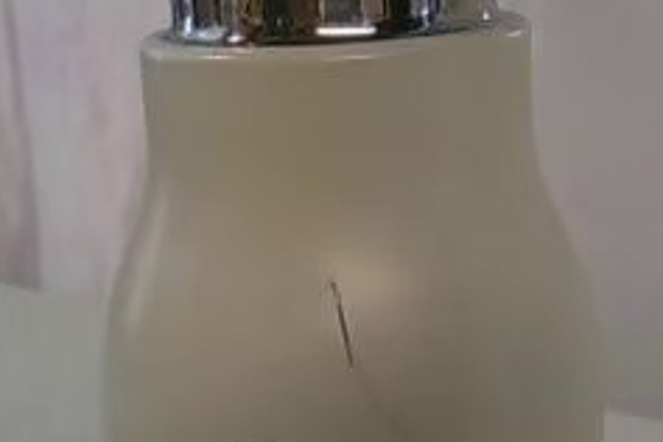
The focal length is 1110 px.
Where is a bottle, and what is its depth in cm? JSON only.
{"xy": [353, 401], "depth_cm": 11.9}
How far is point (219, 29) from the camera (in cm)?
11.9
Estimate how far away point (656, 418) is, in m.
0.554
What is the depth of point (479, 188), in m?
0.119
